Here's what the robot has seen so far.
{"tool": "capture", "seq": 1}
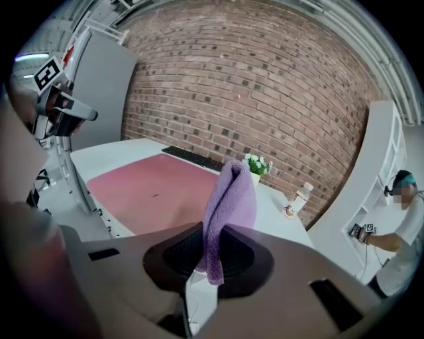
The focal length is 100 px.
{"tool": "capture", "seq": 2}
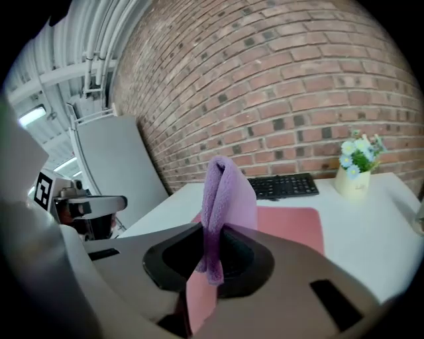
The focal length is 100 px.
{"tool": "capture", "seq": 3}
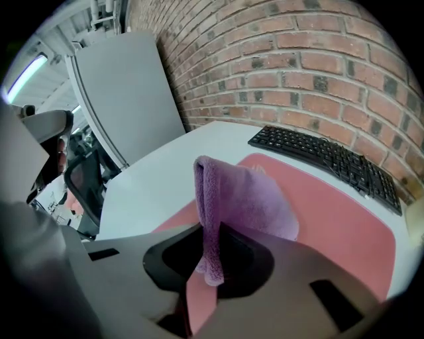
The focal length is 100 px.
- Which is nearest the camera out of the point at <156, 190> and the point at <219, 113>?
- the point at <156, 190>
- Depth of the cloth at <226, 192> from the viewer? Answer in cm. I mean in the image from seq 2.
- roughly 9.5 centimeters
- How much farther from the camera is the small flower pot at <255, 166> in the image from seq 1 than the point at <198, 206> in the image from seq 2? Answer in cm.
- 7.5 centimeters
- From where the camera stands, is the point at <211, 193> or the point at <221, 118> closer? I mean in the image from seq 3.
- the point at <211, 193>
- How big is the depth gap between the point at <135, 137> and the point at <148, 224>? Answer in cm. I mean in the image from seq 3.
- roughly 37.5 centimeters
